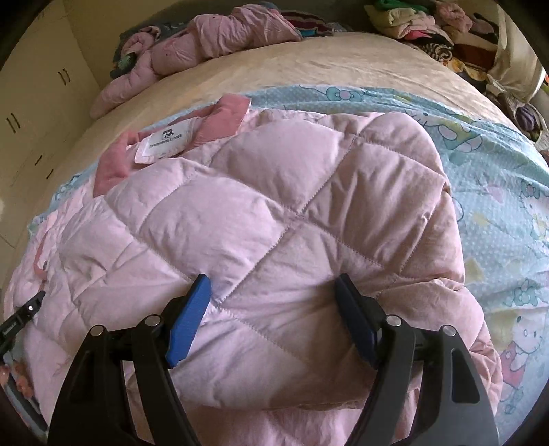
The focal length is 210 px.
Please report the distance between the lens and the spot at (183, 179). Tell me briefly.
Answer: From the viewpoint of this photo, the spot at (183, 179) is 0.132 metres away.
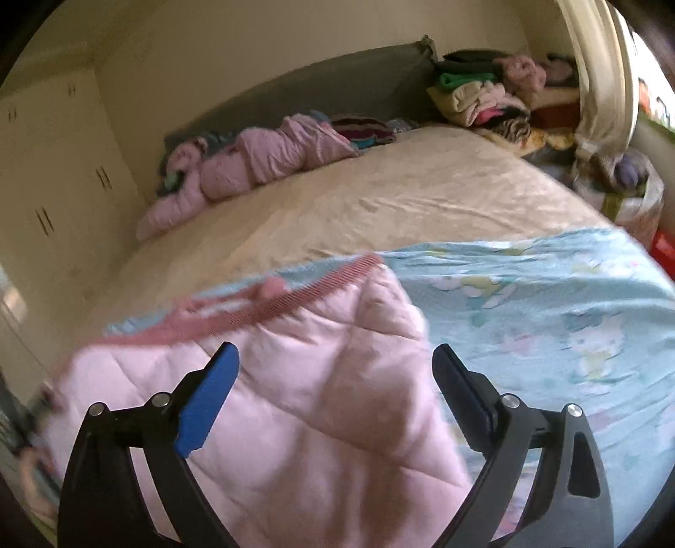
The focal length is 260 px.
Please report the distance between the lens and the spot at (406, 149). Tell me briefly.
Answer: From the viewpoint of this photo, the spot at (406, 149) is 0.931 metres away.
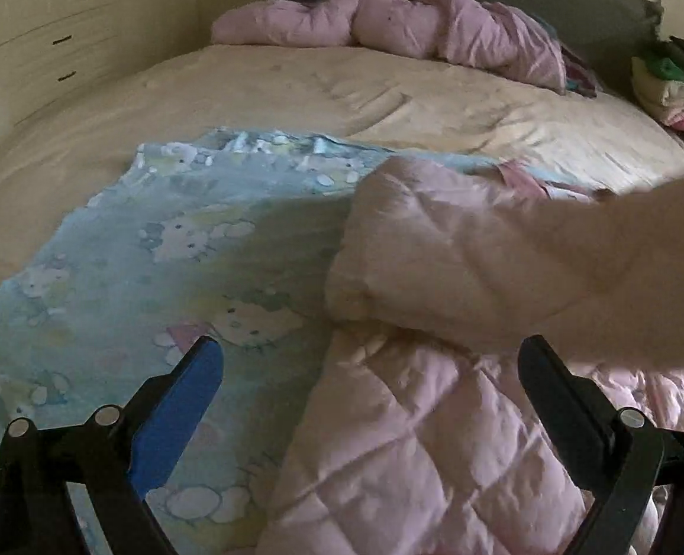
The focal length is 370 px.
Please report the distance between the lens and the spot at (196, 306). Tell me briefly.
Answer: From the viewpoint of this photo, the spot at (196, 306) is 0.313 metres away.
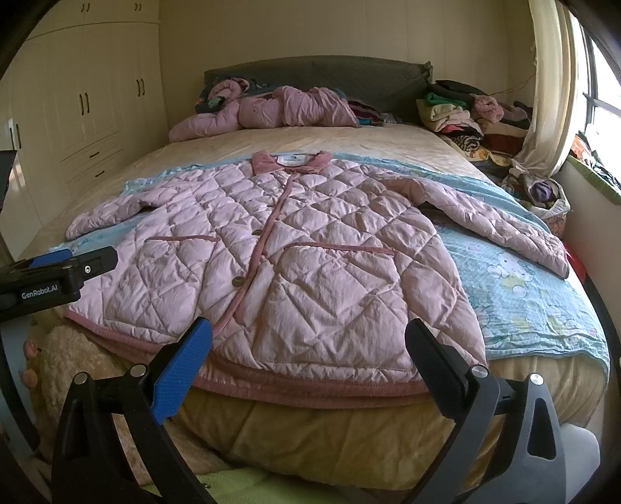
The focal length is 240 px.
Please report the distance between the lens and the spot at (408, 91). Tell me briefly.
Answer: From the viewpoint of this photo, the spot at (408, 91) is 1.572 metres away.
